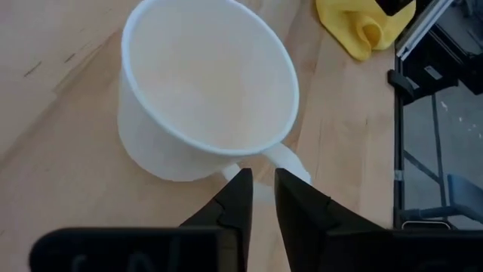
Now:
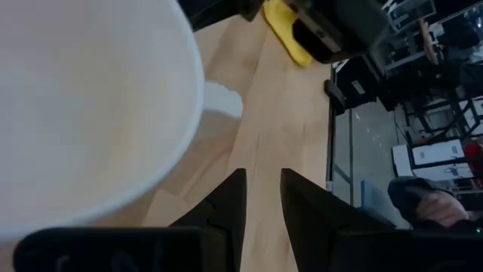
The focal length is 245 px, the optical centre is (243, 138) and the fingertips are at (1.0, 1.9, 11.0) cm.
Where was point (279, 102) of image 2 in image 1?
[339, 98]
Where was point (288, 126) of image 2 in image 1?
[350, 120]
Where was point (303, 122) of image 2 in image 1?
[365, 116]
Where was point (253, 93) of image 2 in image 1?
[314, 92]
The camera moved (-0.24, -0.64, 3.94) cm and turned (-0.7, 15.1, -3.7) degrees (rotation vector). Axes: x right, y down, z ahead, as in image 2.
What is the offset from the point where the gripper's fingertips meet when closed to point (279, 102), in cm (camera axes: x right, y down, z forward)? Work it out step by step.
In image 1: (339, 98)
Lens distortion: small
With the camera's turn undone = (339, 98) rotated by (0.7, -15.1, 3.7) degrees = (272, 101)
Disparity in x = 272 − 279 = -7 px, too small to triangulate
Depth ≈ 28.4 cm
Right of the camera = (x − centre x) × depth ÷ focal length = (279 − 243) × 28.4 ÷ 245 = 4.2 cm
Down from the camera = (y − centre y) × depth ÷ focal length = (102 − 138) × 28.4 ÷ 245 = -4.2 cm
From the fingertips = (right, down, depth) − fingertips = (4.2, -4.2, 28.4) − (1.0, 1.9, 11.0) = (3.2, -6.1, 17.4) cm
Would closing now pinch that exact spot? no
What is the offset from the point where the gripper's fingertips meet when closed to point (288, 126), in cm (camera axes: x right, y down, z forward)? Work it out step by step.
In image 1: (350, 120)
Lens distortion: small
With the camera's turn undone = (350, 120) rotated by (0.7, -15.1, 3.7) degrees = (281, 123)
Disparity in x = 281 − 288 = -7 px, too small to triangulate
Depth ≈ 28.4 cm
Right of the camera = (x − centre x) × depth ÷ focal length = (288 − 243) × 28.4 ÷ 245 = 5.2 cm
Down from the camera = (y − centre y) × depth ÷ focal length = (126 − 138) × 28.4 ÷ 245 = -1.4 cm
From the fingertips = (right, down, depth) − fingertips = (5.2, -1.4, 28.4) − (1.0, 1.9, 11.0) = (4.2, -3.3, 17.4) cm
Would closing now pinch that exact spot? no
